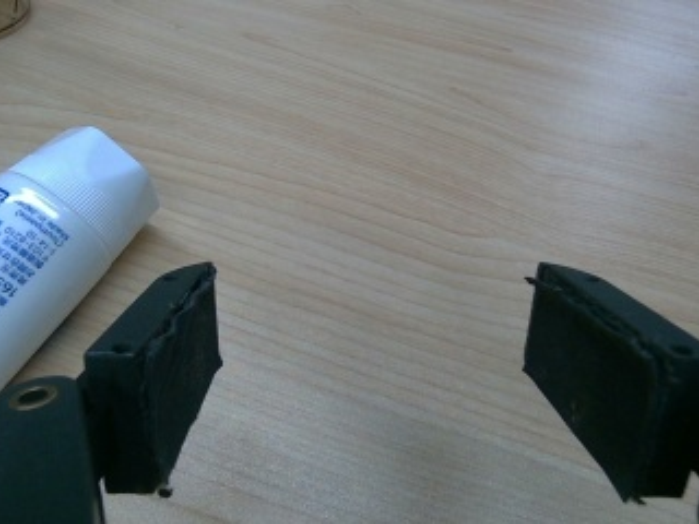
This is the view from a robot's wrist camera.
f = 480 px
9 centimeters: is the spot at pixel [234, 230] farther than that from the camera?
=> yes
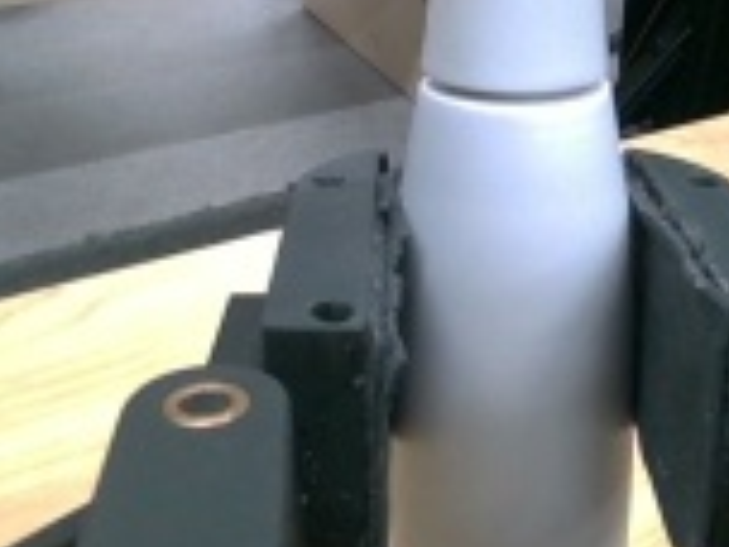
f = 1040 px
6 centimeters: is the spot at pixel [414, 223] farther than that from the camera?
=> yes
